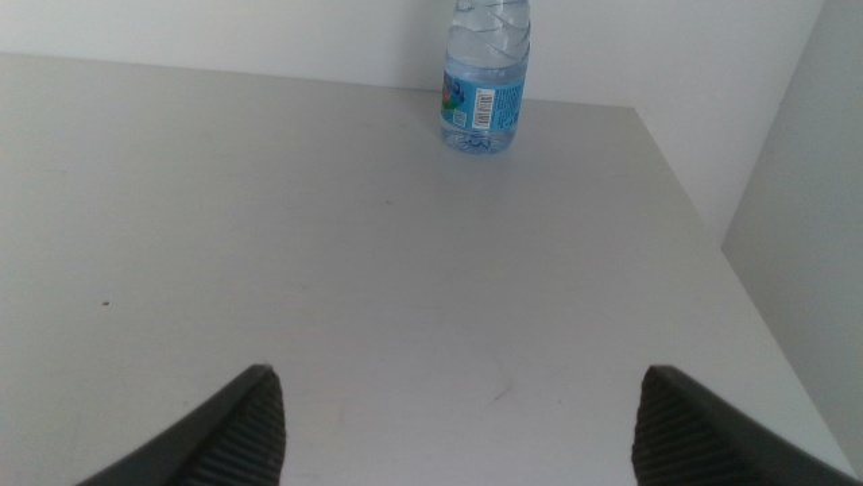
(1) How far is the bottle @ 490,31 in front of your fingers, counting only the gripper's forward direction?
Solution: About 39.1 centimetres along the axis.
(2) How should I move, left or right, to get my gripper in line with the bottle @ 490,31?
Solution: Right for the bottle @ 490,31.
